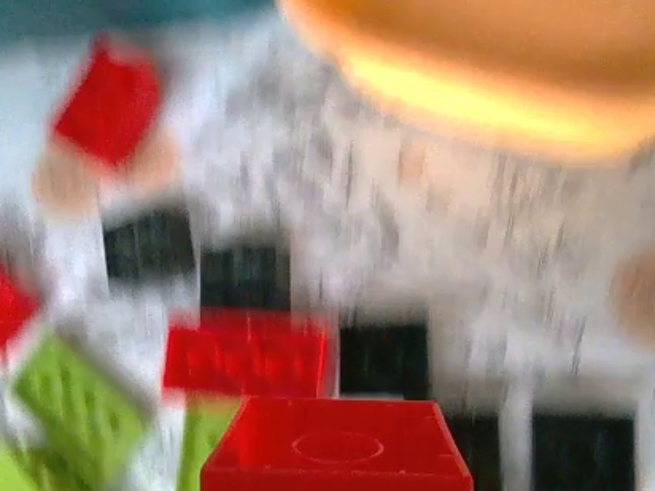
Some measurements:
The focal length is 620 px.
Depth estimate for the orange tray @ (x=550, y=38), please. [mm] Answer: I'd say 240 millimeters.
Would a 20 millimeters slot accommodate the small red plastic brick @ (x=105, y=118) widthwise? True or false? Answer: false
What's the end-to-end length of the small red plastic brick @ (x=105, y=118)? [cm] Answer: I'd say 4.8 centimeters.
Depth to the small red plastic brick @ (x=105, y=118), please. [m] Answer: Roughly 0.264 meters from the viewpoint.
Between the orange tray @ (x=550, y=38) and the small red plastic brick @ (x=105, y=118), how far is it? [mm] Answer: I get 184 millimeters.
